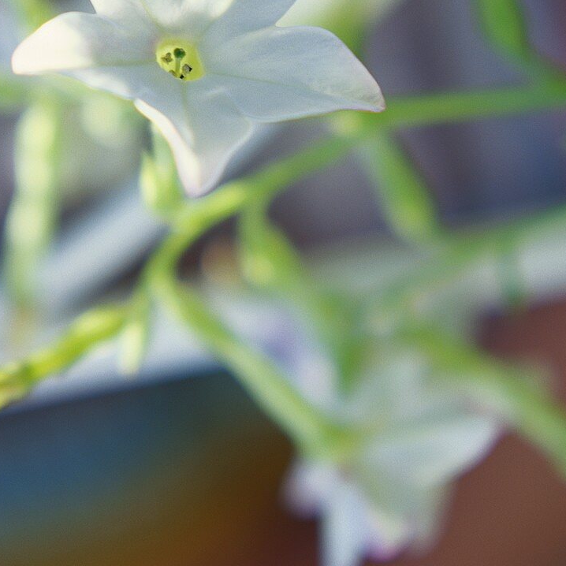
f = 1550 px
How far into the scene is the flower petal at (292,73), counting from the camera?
Close to 18.8 centimetres.
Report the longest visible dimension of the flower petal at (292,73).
It comes to about 2.1 centimetres.
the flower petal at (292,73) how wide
Maybe 1.1 centimetres.
